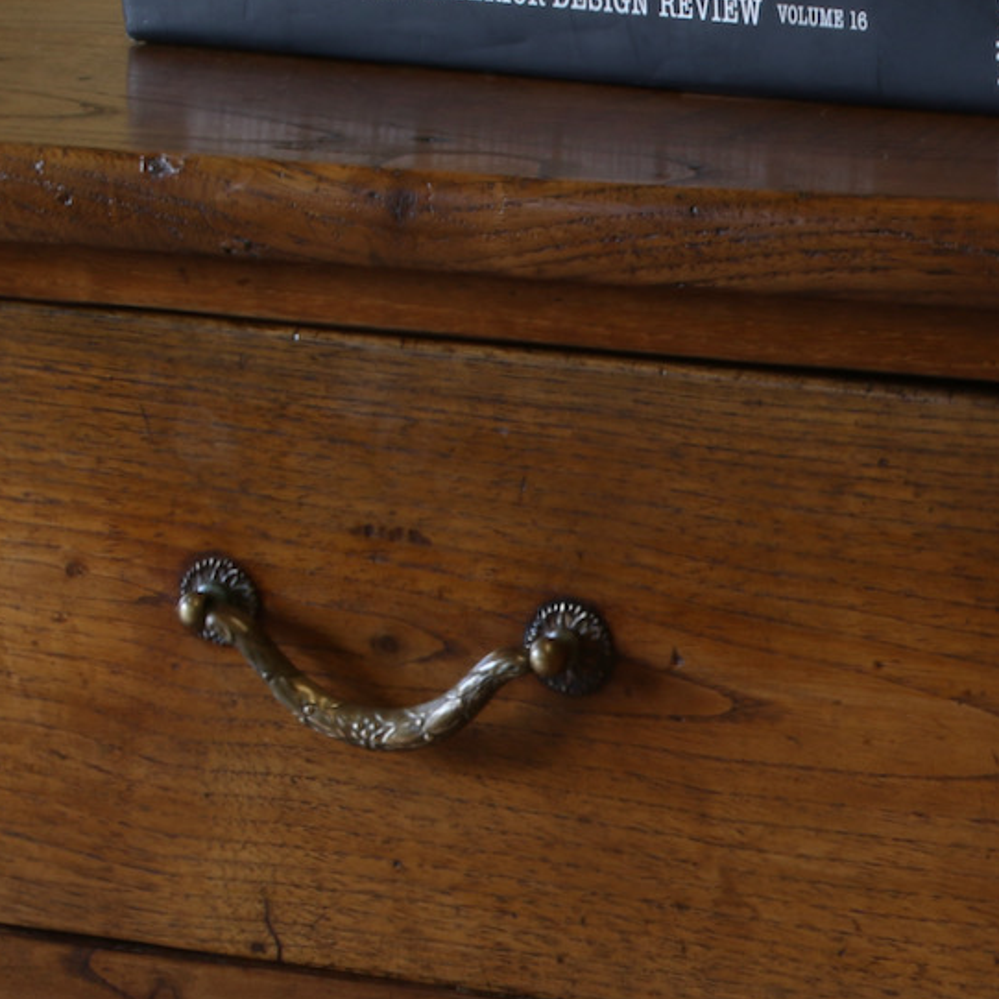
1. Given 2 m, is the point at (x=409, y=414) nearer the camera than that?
Yes
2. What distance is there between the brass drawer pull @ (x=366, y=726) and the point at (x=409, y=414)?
Around 0.09 m.
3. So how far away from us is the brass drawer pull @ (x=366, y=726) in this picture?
Its depth is about 1.31 m.
